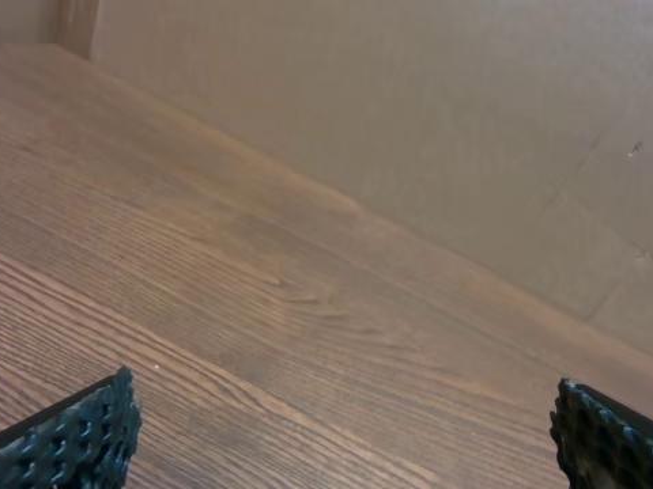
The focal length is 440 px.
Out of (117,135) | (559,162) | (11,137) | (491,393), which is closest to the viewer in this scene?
(491,393)

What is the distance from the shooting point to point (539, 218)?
1.893 feet

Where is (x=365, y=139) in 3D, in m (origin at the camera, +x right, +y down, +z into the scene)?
(0.053, -0.142, 0.596)

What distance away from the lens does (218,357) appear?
31.2cm

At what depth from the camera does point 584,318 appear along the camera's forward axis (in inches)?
23.98

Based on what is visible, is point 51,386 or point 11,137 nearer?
point 51,386

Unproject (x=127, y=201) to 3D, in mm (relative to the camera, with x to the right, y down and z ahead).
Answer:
(-183, -40, 416)

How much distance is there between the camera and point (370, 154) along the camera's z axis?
602 millimetres

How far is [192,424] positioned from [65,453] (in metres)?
0.204

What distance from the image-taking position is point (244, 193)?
1.692ft

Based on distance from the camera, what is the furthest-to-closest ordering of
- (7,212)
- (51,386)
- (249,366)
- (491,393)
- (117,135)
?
(117,135) > (491,393) > (7,212) > (249,366) > (51,386)

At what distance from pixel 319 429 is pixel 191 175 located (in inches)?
12.74

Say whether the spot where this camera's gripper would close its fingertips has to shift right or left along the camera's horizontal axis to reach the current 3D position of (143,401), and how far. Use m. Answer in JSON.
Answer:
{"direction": "left", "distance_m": 0.112}

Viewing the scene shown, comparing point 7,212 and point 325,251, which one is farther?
point 325,251

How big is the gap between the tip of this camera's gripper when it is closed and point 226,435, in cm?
20.0

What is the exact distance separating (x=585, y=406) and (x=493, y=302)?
1.596 ft

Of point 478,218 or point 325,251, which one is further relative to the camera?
point 478,218

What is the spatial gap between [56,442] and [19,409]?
206 millimetres

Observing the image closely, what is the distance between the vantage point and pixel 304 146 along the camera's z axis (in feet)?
2.037

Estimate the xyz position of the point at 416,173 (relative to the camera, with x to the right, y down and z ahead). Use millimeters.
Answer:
(124, -97, 596)

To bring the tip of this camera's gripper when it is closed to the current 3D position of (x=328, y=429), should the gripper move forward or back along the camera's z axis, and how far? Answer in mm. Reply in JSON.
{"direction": "forward", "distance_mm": 202}

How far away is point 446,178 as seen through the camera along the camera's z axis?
58.8 cm

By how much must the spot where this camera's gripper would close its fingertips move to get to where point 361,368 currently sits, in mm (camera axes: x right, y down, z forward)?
(24, 67, 262)

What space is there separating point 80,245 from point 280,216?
0.212 m

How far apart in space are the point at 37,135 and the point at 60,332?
0.855ft

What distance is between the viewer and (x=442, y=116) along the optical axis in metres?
0.559

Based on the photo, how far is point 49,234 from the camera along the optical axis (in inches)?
13.64
